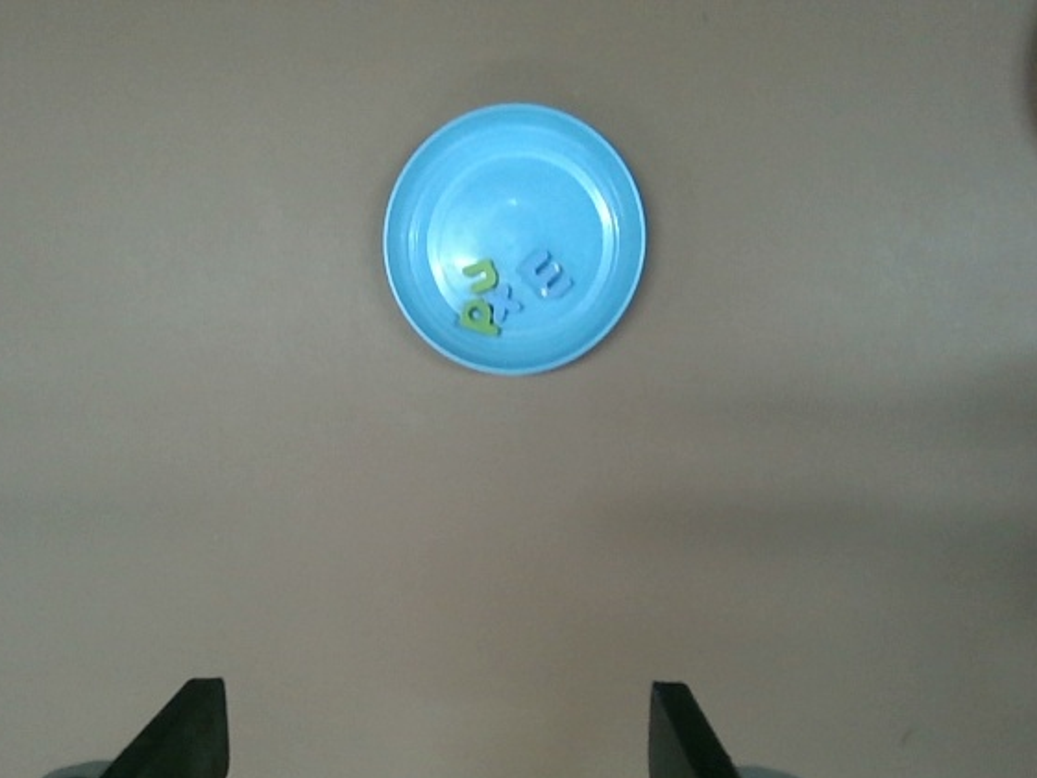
37 centimeters: is the blue plate wider than that? Write 1 for yes and 0 for no. -> 0
